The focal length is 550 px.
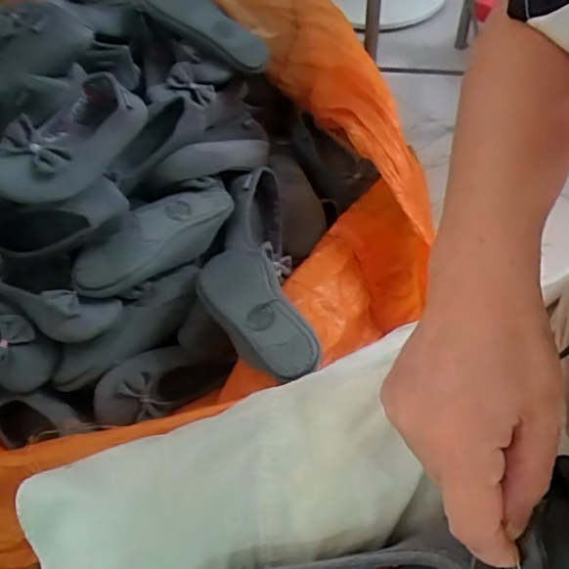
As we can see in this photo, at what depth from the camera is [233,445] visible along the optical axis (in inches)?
13.12

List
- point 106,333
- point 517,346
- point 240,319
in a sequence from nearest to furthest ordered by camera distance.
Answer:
point 517,346, point 240,319, point 106,333

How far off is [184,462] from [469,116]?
0.268 meters

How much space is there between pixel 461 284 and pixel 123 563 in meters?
0.231

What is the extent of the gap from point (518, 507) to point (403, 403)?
0.228 ft

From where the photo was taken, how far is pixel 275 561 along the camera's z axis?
30.2cm

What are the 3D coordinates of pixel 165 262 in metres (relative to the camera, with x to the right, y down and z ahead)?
(-0.161, -0.030, 0.740)

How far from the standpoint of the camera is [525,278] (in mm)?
245

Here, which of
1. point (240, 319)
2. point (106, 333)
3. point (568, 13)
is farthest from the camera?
point (106, 333)

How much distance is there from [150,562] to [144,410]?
424 mm

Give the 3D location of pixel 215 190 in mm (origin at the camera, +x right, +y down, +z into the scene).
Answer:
(-102, -139, 809)

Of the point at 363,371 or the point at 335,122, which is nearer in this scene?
the point at 363,371

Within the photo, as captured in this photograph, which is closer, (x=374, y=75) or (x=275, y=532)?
(x=275, y=532)

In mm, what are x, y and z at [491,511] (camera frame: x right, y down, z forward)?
(87, 95, 230)

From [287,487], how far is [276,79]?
95.5cm

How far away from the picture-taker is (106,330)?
2.336 feet

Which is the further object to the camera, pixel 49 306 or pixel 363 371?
pixel 49 306

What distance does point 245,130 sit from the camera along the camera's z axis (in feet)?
3.220

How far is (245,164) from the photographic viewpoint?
33.81 inches

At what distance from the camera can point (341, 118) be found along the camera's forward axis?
81.5 cm

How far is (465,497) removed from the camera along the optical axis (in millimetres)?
229

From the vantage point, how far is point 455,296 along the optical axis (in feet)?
0.840

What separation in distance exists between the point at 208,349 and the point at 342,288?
0.659 ft
